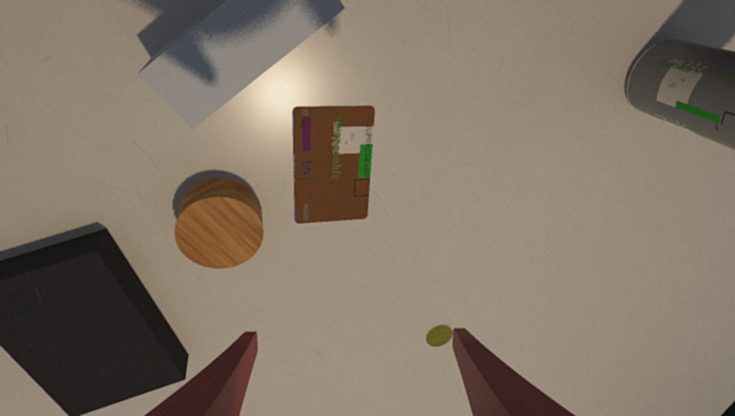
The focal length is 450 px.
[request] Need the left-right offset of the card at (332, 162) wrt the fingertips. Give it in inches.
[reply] 0.6 in left
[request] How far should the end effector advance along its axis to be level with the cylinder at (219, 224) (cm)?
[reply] 15.4 cm
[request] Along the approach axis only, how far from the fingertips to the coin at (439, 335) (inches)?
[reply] 9.9 in
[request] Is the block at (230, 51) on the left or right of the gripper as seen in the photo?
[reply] left
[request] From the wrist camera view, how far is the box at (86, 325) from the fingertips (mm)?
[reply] 246 mm
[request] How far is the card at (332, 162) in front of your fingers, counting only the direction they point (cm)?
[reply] 18.8 cm
